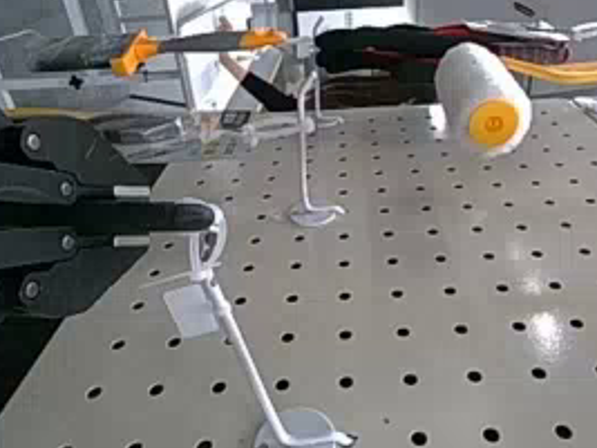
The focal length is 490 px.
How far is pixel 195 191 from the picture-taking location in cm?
39.0

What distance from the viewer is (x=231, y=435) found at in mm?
205

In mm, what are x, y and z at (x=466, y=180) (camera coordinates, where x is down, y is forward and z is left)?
(-33, 360, -128)

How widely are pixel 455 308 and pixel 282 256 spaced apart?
0.359 ft

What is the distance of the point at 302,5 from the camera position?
4.808 metres

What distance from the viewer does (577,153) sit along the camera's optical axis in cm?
38.0

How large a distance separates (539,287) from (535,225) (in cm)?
6.3

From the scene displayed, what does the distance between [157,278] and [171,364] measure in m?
0.072

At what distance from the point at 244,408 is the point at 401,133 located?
306mm

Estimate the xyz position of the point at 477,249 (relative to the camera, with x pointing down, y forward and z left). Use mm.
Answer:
(16, 288, -109)

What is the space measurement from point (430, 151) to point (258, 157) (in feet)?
0.491

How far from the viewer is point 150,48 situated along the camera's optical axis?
0.459m

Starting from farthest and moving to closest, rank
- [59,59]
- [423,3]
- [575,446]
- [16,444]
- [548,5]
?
[423,3], [548,5], [59,59], [16,444], [575,446]

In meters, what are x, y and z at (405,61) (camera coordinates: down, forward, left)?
(-0.138, 0.402, -0.091)

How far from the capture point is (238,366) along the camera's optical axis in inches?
9.26

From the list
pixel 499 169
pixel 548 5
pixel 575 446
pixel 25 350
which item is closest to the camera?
pixel 575 446

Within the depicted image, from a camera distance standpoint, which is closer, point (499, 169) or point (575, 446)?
point (575, 446)

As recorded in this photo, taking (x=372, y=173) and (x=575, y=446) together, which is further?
(x=372, y=173)

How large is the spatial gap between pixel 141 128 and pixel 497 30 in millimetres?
302

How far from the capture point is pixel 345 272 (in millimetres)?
285

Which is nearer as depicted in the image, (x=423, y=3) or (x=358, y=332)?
(x=358, y=332)

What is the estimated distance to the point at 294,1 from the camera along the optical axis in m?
4.800

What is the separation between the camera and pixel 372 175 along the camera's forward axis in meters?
0.382
